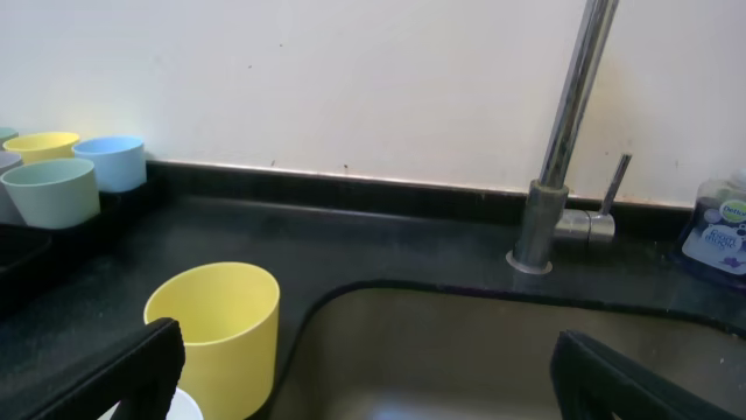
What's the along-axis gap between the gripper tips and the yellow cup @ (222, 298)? 128 mm
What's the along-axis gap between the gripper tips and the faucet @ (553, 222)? 252 mm
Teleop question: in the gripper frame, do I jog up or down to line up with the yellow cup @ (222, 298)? down
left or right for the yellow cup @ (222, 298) left
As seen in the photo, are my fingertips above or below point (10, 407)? above
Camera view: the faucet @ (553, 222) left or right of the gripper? right
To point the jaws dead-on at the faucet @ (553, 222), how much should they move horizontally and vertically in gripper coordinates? 172 mm right, 109 mm down
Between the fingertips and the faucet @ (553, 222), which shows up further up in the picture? the faucet @ (553, 222)
